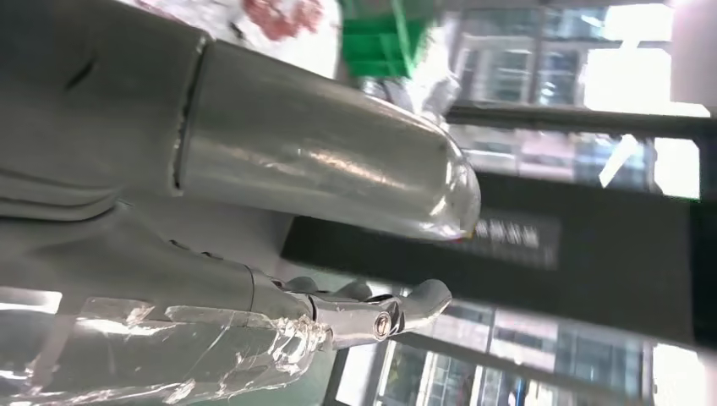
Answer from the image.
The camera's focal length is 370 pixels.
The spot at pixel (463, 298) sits fifteen inches from the camera.
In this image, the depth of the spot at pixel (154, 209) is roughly eleven inches.
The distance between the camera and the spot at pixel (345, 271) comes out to seventeen inches.
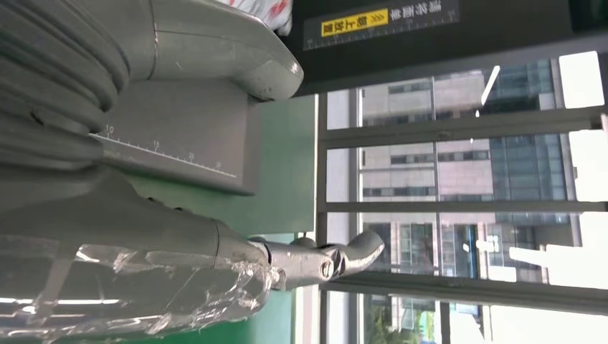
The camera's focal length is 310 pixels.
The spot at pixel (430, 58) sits sixteen inches from the camera.
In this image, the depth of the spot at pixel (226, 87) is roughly seventeen inches.
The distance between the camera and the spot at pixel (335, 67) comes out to seventeen inches.
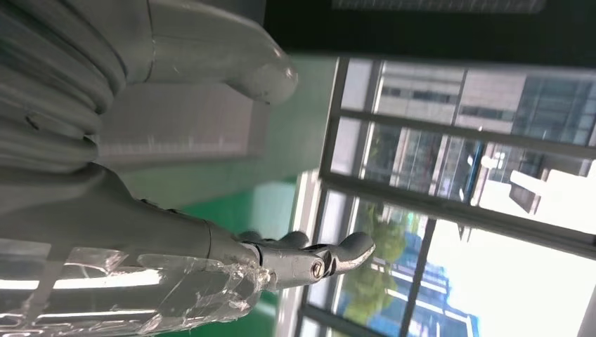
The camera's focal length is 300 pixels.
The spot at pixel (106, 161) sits ten inches from the camera.
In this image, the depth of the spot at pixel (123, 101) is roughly ten inches.
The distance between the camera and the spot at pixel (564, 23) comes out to eleven inches.
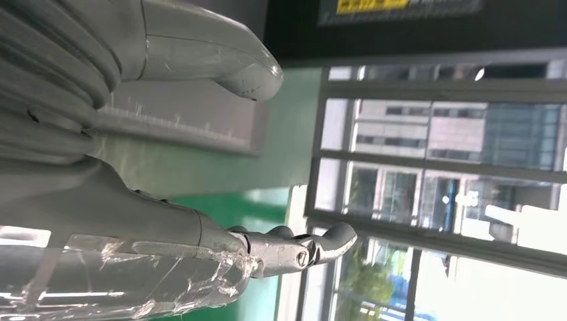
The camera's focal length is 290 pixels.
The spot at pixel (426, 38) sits fifteen inches from the camera.
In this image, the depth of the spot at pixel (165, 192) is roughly fifteen inches.
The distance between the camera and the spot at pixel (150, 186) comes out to fourteen inches.
